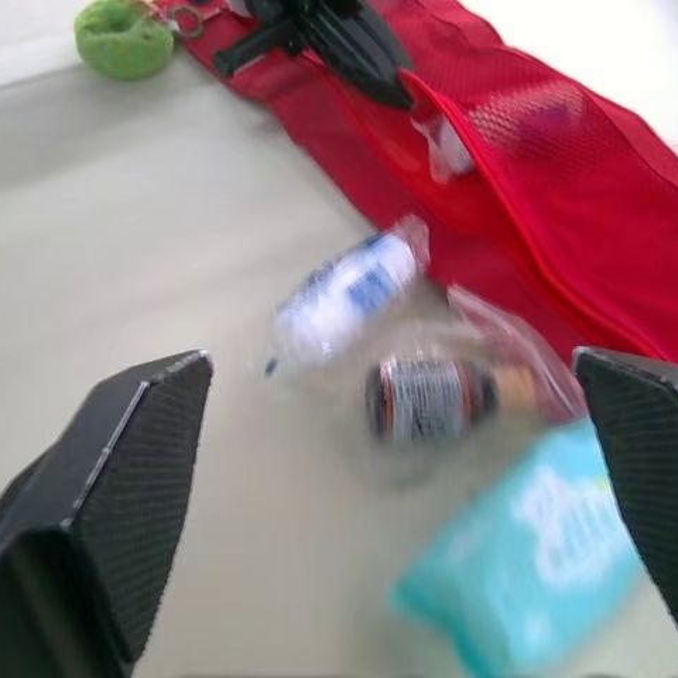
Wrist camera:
In the frame, the plastic packet relative to the fuzzy green toy is on the right.
toward the plastic packet, the camera-relative depth direction for the fuzzy green toy: closer
Looking at the image, the fuzzy green toy is positioned relative to the plastic packet in this vertical direction: up.
